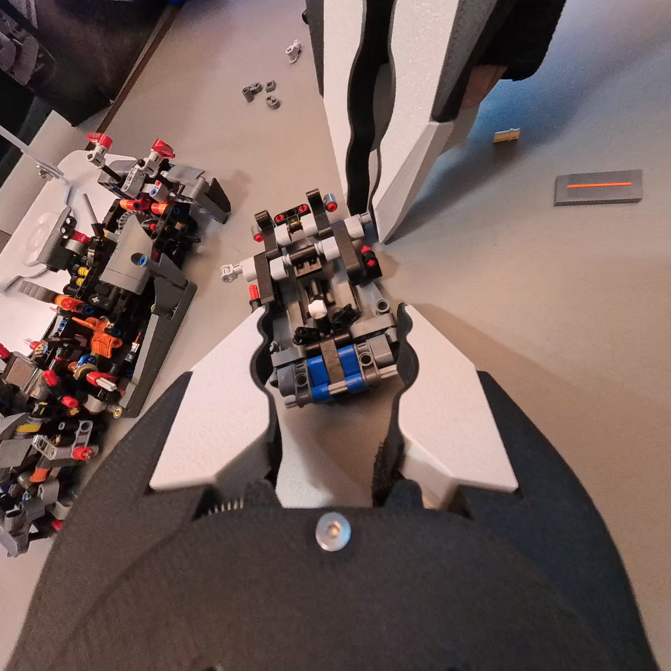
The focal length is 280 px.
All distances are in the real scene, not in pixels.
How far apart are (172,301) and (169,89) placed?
11.01 inches

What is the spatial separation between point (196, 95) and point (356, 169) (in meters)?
0.26

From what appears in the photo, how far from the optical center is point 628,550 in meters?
0.10

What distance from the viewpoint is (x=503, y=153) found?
0.520 ft

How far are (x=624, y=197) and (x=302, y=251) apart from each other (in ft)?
0.51

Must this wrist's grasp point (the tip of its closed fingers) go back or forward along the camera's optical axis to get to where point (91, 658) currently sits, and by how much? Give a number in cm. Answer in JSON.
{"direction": "back", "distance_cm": 11.5}

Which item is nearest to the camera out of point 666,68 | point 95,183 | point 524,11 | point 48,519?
point 524,11

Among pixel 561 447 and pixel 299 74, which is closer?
pixel 561 447

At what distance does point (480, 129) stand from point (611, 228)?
9.2cm

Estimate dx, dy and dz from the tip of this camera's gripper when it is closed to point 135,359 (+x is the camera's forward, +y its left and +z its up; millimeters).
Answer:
(48, 142, -33)

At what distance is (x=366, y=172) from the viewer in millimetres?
153

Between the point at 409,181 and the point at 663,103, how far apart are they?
0.438ft

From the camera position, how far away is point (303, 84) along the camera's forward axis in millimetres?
235

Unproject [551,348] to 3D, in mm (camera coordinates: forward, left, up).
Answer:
(125, -96, -6)

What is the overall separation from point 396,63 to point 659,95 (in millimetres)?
142

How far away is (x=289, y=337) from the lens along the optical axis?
15.7 cm

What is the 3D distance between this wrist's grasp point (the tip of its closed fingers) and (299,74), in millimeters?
227

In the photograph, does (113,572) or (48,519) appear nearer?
(113,572)

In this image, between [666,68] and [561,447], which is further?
[666,68]

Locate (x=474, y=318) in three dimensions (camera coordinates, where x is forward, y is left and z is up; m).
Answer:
(0.140, -0.069, 0.008)

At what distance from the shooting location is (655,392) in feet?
0.36

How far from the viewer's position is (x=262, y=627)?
39 mm

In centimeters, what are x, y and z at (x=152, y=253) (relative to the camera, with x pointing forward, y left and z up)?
(19.2, 12.5, 5.6)

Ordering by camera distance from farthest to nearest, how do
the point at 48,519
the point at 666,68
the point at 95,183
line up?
1. the point at 95,183
2. the point at 48,519
3. the point at 666,68

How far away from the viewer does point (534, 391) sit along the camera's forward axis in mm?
123

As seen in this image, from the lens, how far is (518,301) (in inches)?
5.33

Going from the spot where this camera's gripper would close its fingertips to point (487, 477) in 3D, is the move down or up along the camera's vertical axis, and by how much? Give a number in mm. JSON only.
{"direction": "down", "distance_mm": 46}
